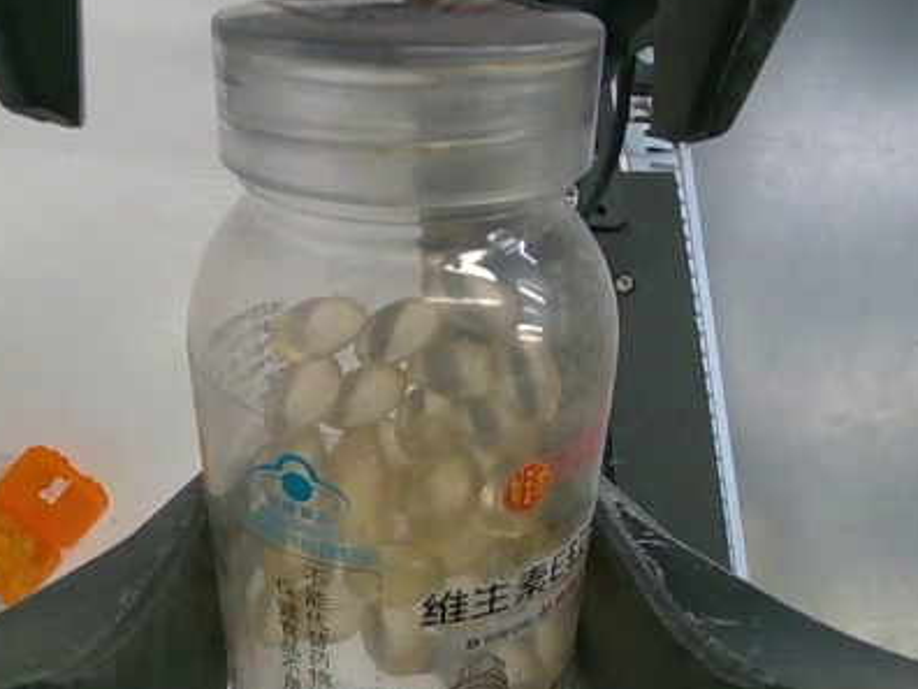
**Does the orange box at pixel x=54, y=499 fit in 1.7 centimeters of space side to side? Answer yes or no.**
No.

